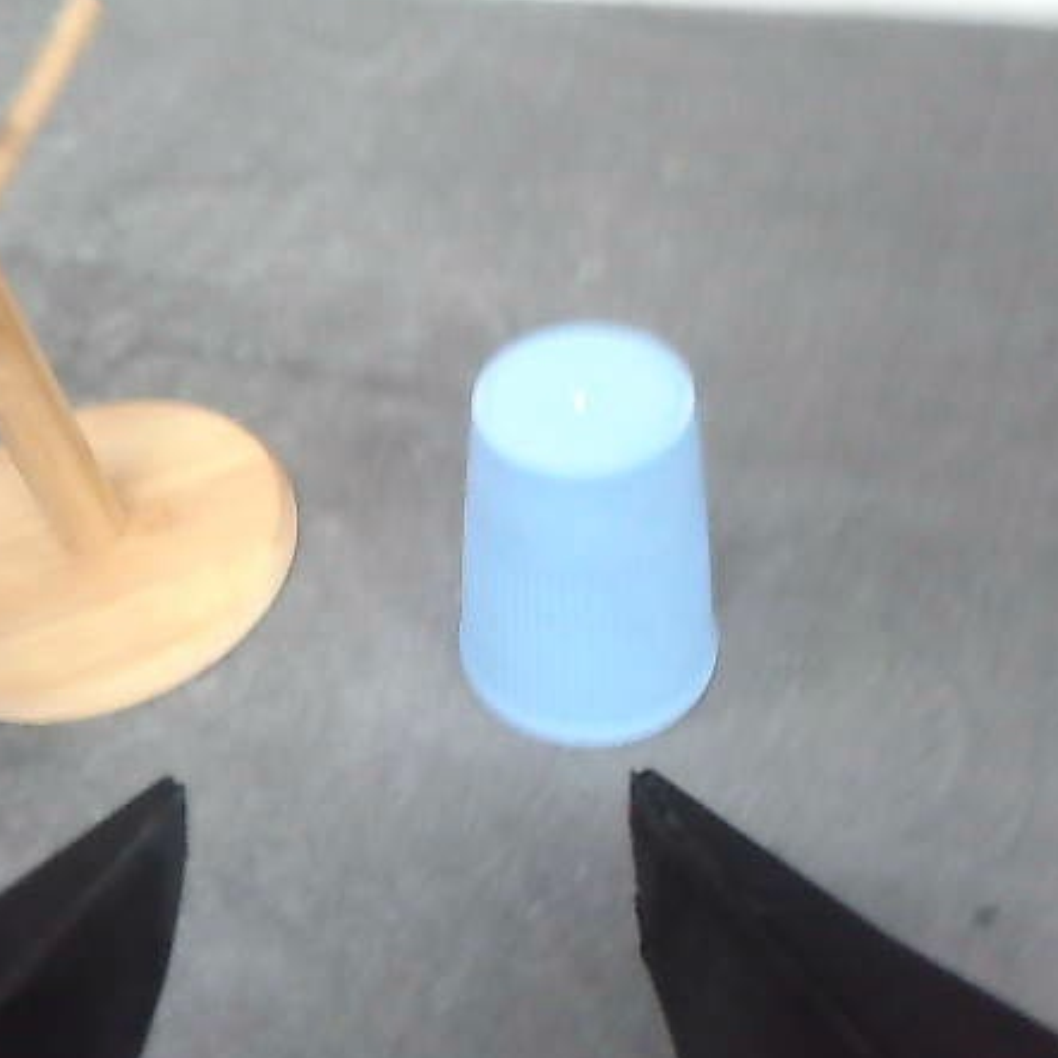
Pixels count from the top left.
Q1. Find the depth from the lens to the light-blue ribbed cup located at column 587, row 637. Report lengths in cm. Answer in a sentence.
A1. From the lens, the light-blue ribbed cup located at column 587, row 637 is about 29.8 cm away.

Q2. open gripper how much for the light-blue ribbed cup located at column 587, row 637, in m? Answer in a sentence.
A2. The span of the light-blue ribbed cup located at column 587, row 637 from edge to edge is 0.066 m.

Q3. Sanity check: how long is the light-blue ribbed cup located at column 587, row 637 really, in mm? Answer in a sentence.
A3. Lengthwise, the light-blue ribbed cup located at column 587, row 637 comes in at around 126 mm.

